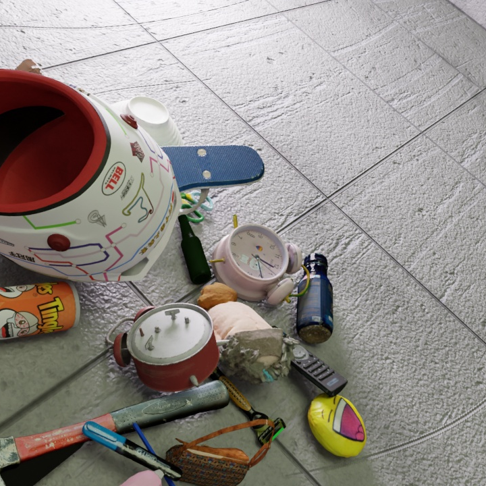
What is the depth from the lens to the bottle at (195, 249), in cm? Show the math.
Opposite edges: (183, 214), (203, 284)
Real size across the view ≈ 11.3 cm
Apparent size = √((203 - 183)² + (284 - 214)²) = 73 px
Focal length ≈ 620 px
Distance = focal length · real size / apparent size = 620 · 11.3 / 73 = 96.0 cm
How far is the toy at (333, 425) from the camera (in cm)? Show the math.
Opposite edges: (338, 394), (338, 456)
Real size across the view ≈ 8.5 cm
Apparent size = 456 - 394 = 62 px
Distance = focal length · real size / apparent size = 620 · 8.5 / 62 = 85.0 cm
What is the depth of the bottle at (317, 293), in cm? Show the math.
Opposite edges: (314, 252), (314, 344)
Real size across the view ≈ 14.6 cm
Apparent size = 344 - 252 = 92 px
Distance = focal length · real size / apparent size = 620 · 14.6 / 92 = 98.4 cm
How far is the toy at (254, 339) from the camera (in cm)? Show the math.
Opposite edges: (197, 300), (287, 374)
Real size across the view ≈ 16.2 cm
Apparent size = √((287 - 197)² + (374 - 300)²) = 117 px
Distance = focal length · real size / apparent size = 620 · 16.2 / 117 = 85.8 cm
